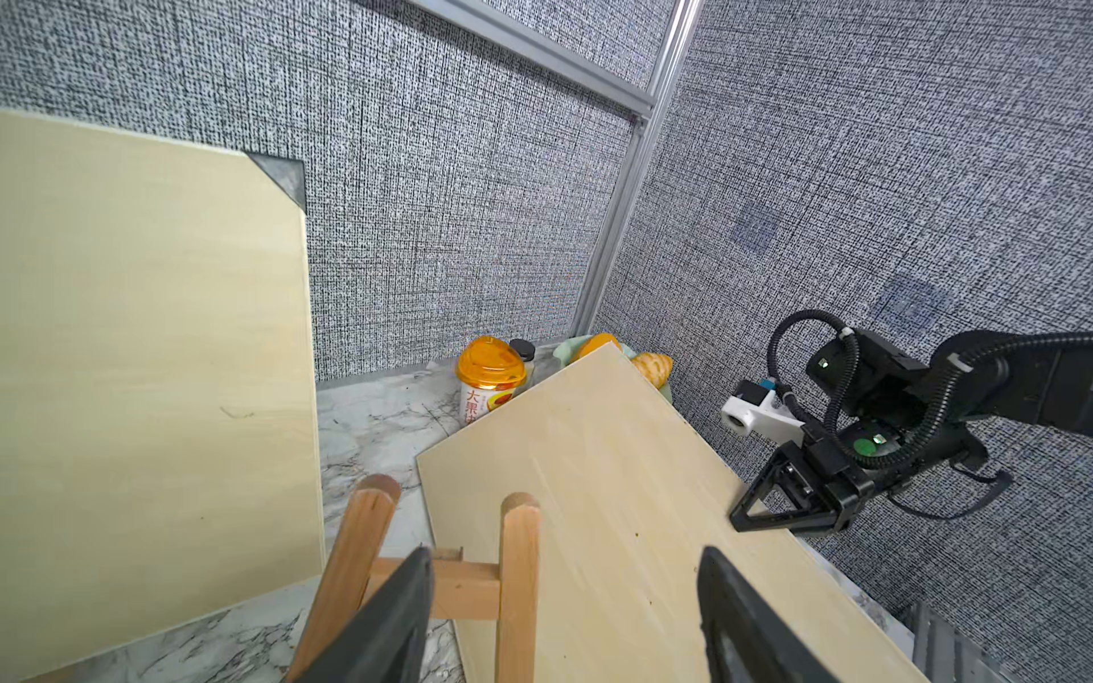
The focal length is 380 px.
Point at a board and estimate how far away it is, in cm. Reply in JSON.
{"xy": [161, 501], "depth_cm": 25.3}
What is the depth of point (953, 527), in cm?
49.8
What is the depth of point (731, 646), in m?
0.078
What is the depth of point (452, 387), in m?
0.610
